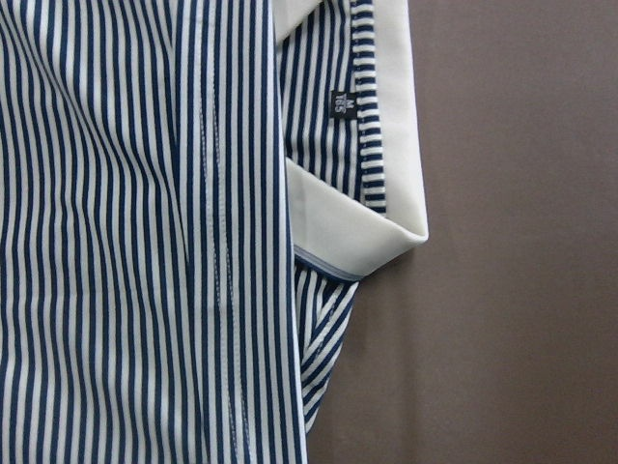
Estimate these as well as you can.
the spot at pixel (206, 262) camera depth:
21.8 cm
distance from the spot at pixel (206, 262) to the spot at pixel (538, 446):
19.1 cm
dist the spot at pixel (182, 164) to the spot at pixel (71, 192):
5.9 cm
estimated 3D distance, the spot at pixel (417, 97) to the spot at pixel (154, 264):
15.9 cm
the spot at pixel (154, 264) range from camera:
21.8 cm
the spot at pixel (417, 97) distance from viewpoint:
23.5 cm
